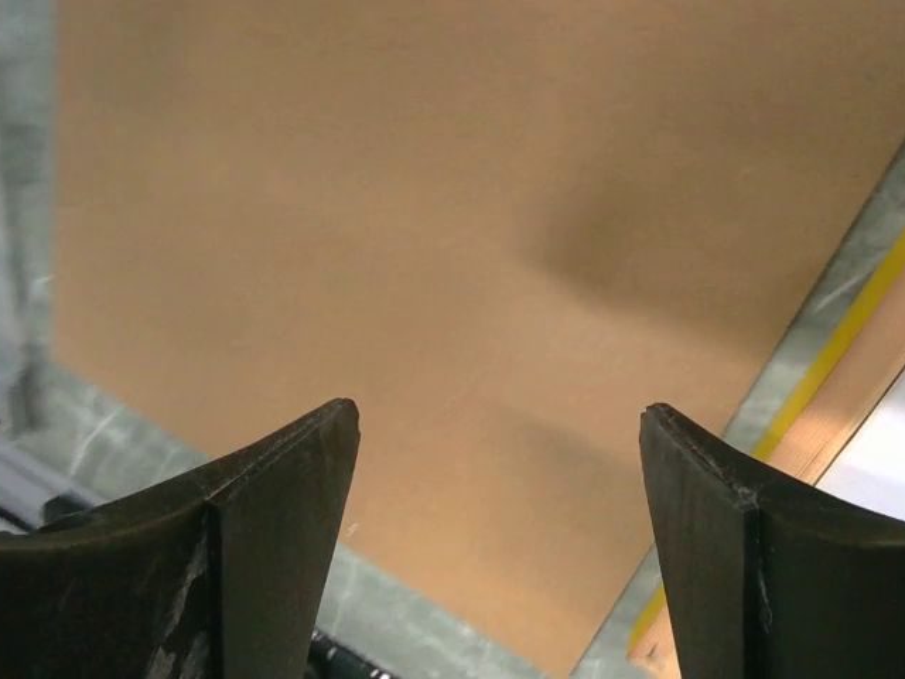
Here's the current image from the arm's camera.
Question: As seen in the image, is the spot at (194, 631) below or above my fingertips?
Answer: In the image, the spot at (194, 631) is below the fingertips.

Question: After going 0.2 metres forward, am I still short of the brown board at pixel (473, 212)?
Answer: nope

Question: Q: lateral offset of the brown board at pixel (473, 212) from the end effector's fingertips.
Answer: It comes to 0.012 metres left.

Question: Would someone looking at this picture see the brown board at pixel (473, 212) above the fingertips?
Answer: Yep.

